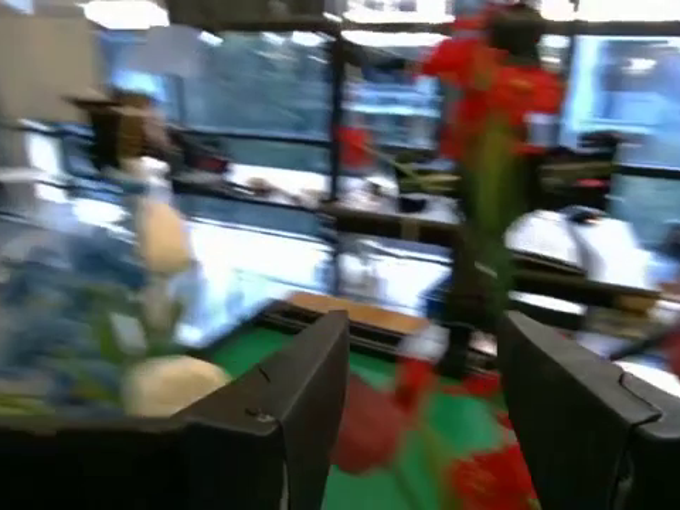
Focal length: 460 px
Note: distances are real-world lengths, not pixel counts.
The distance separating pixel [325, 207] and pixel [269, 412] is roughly 112.7 centimetres.
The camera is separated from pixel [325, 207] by 118.1 centimetres.
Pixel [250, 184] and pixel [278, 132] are 140.0 centimetres apart.
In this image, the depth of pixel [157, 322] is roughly 28.0 centimetres.
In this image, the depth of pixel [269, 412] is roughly 6.4 centimetres.
